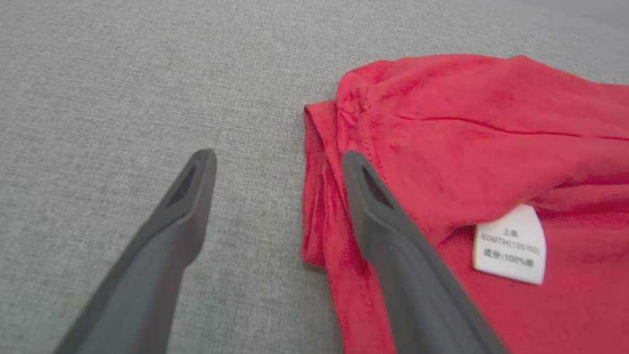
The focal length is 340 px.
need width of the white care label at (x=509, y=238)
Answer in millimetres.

26 mm

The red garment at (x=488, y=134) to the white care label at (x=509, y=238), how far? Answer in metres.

0.055 m

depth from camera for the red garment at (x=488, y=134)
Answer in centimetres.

16.1 cm

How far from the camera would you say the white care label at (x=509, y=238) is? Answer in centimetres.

12.5 cm

